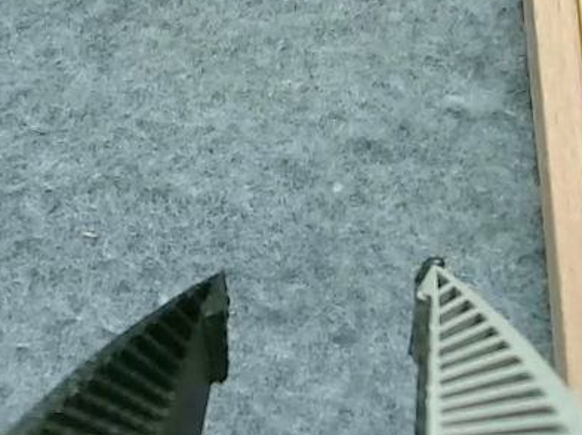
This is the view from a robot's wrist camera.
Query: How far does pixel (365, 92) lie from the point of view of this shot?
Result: 17.8 centimetres
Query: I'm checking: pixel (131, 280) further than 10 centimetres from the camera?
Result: yes
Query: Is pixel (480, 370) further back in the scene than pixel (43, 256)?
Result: no
